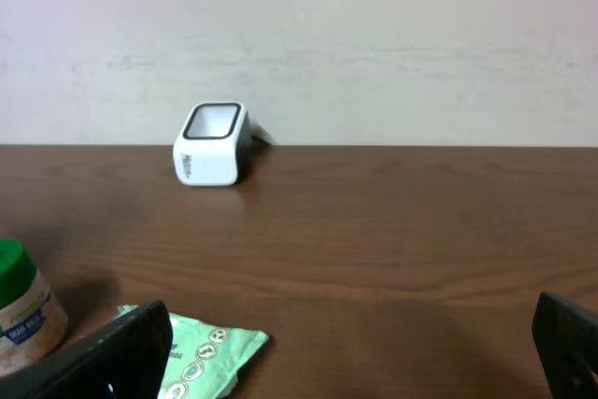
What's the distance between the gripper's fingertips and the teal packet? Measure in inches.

Approx. 7.7 in.

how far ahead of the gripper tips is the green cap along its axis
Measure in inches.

Approx. 5.2 in.

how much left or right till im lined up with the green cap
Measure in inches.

Left 9.2 in.

